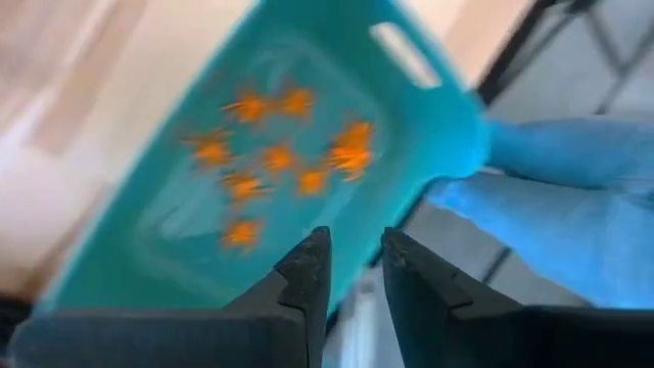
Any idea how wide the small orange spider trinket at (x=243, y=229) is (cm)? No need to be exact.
Roughly 2 centimeters.
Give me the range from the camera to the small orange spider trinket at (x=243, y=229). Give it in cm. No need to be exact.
23 centimeters from the camera.
